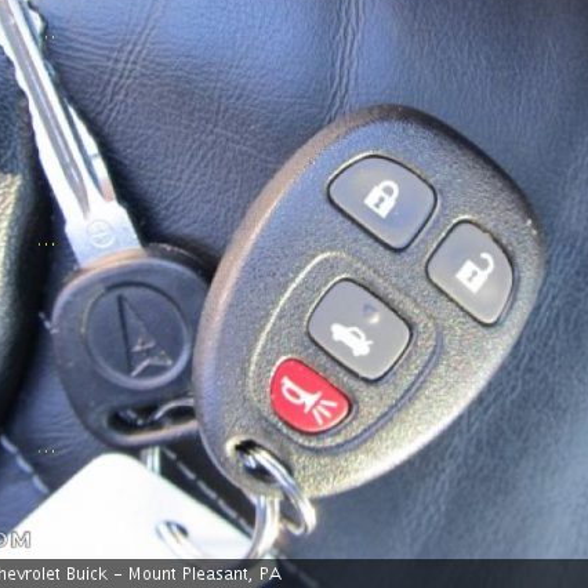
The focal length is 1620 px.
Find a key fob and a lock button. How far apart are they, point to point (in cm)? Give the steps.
Key fob: at (362, 302), depth ≈ 24.0 cm
Lock button: at (384, 199), depth ≈ 24.1 cm
Difference in the image plane ≈ 1.6 cm
Depth difference = 24.1 - 24.0 = 0.1 cm
Straight-line distance = √(difference in the image plane² + depth difference²) = √(1.6² + 0.1²) = 1.6 cm
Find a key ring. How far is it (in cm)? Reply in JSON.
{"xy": [261, 511], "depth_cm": 24.3}
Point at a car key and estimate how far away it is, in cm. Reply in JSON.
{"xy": [113, 262], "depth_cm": 24.3}
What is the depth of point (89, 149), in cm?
24.5
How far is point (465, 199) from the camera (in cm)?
24.3
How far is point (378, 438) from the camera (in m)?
0.240
